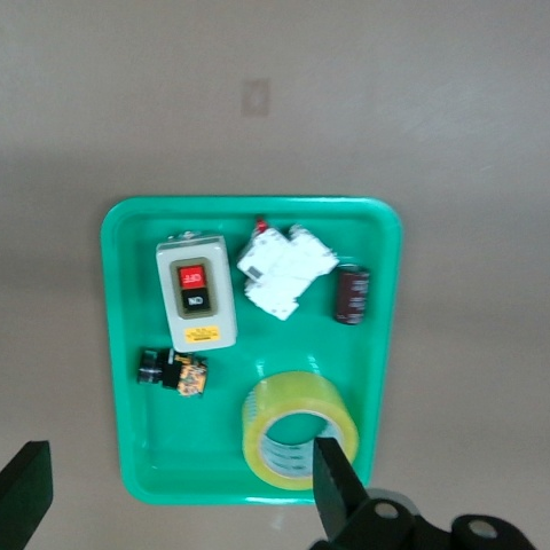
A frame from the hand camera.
> Estimate the distance from the camera to the green tray @ (181, 457).
Close to 496 millimeters.
> up or down in the cam view to aim at the green tray @ (181, 457)
Needs to go down.
> Tell me the gap between the fingertips and the tape @ (285, 394).
Around 278 millimeters to the tape @ (285, 394).
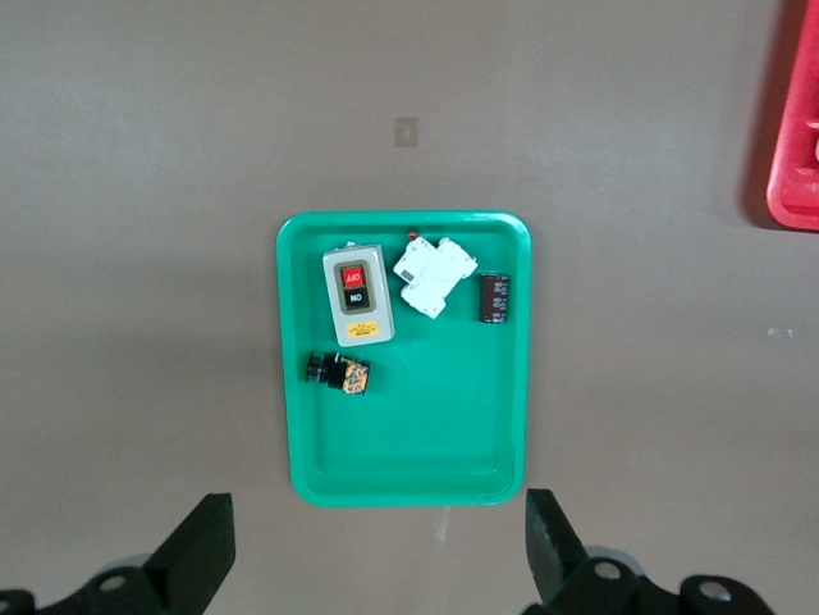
> Estimate the distance from the camera to the green tray @ (433, 436).
Close to 581 millimeters.
